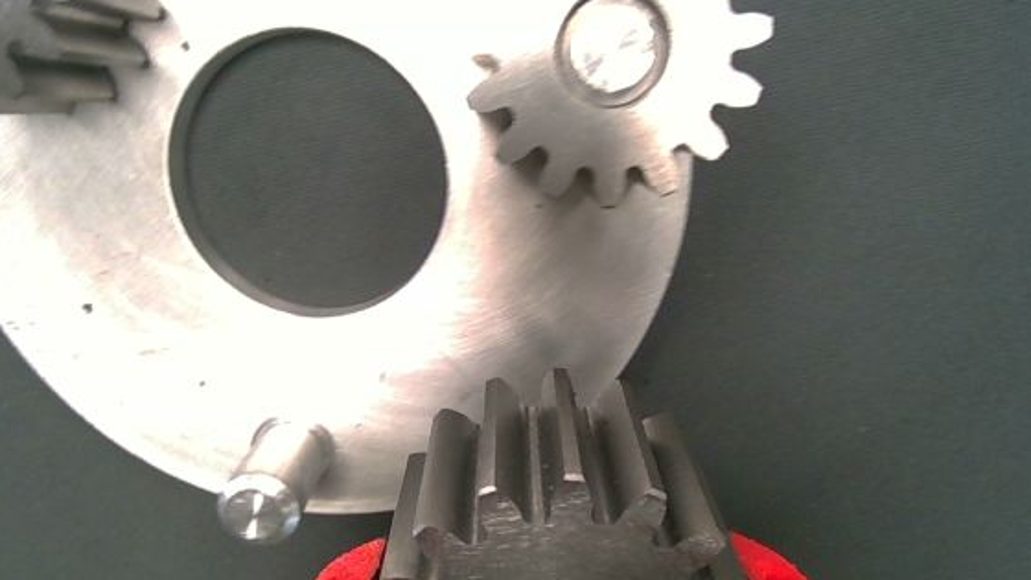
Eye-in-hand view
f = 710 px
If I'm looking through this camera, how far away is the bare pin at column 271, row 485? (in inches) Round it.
Somewhere near 5 inches.
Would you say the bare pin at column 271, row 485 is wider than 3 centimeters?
No.
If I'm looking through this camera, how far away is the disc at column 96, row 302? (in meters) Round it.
Roughly 0.13 meters.
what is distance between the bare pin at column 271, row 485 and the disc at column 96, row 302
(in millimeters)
Somewhere around 51 millimeters.
